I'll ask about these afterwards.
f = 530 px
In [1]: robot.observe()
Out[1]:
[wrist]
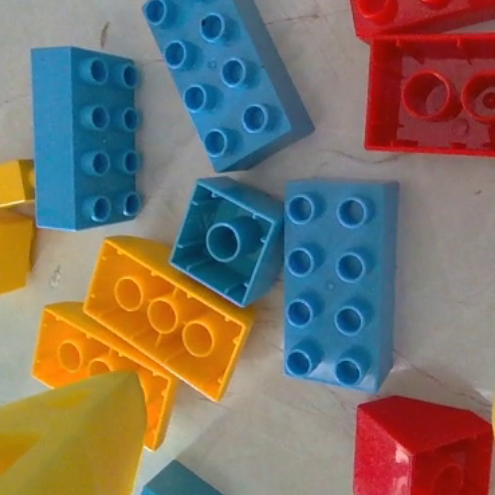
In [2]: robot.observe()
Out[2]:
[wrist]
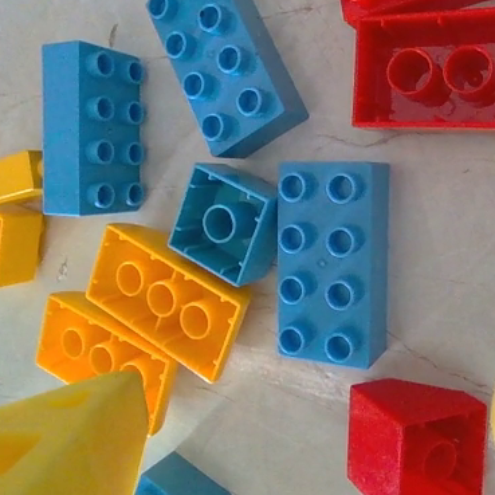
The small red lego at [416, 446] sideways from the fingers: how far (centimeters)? 2.9 centimeters right.
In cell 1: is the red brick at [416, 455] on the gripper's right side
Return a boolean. True
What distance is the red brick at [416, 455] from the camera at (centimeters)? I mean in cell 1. 14.5 centimeters.
